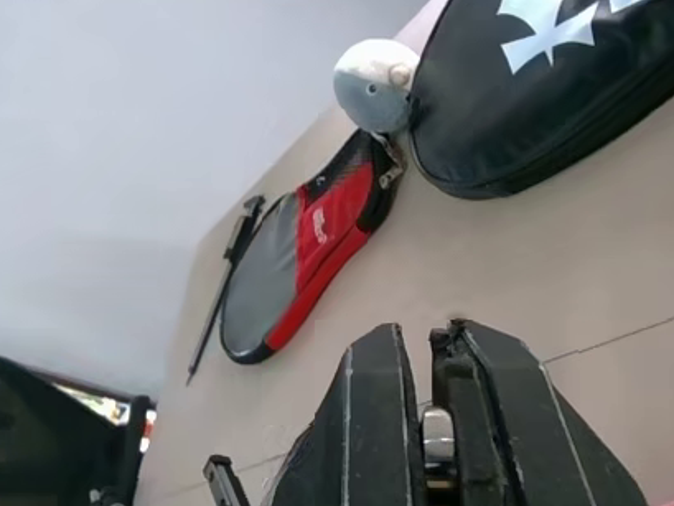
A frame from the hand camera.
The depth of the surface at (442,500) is 0.065 meters.
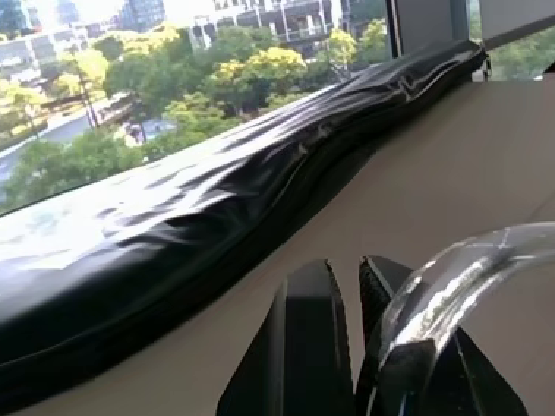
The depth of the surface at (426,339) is 0.072 meters.
